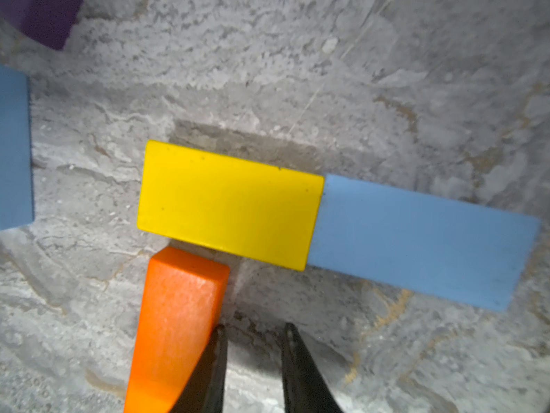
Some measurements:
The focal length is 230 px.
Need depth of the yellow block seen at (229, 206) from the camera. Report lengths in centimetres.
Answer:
7.4
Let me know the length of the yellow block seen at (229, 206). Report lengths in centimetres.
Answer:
5.7
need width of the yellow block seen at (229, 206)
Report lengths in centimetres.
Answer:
2.8
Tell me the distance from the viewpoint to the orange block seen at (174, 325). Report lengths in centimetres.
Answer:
8.5
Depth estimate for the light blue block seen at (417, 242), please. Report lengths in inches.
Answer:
2.7
